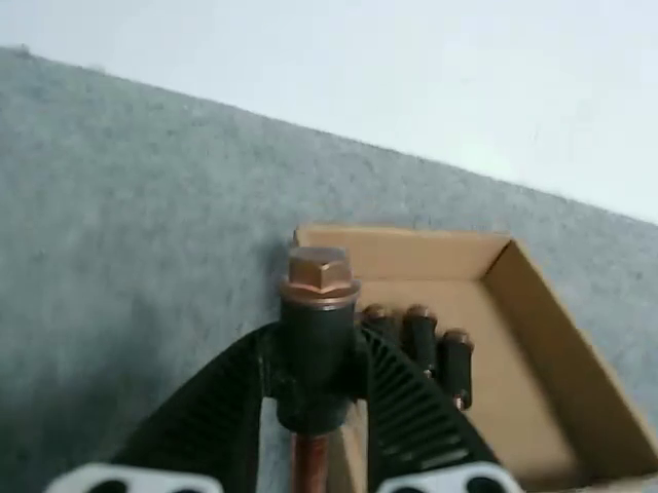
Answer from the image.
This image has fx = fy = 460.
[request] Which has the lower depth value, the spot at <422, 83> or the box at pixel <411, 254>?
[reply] box at pixel <411, 254>
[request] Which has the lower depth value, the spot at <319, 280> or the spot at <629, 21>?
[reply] spot at <319, 280>
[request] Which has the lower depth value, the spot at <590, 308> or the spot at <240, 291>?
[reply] spot at <240, 291>
